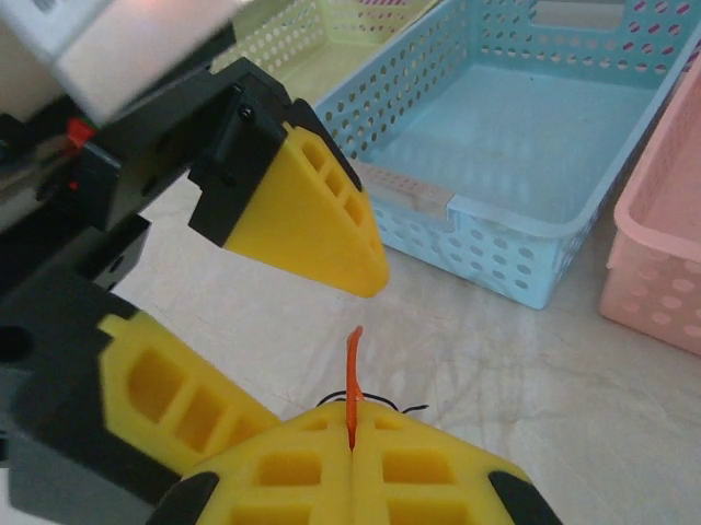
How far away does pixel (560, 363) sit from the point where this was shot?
In this image, the depth of pixel (560, 363) is roughly 9.6 inches.

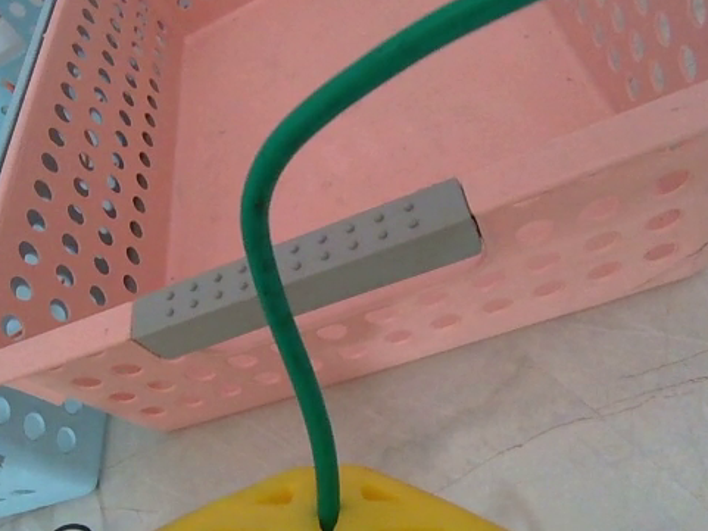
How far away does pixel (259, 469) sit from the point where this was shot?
In this image, the depth of pixel (259, 469) is roughly 7.5 inches.

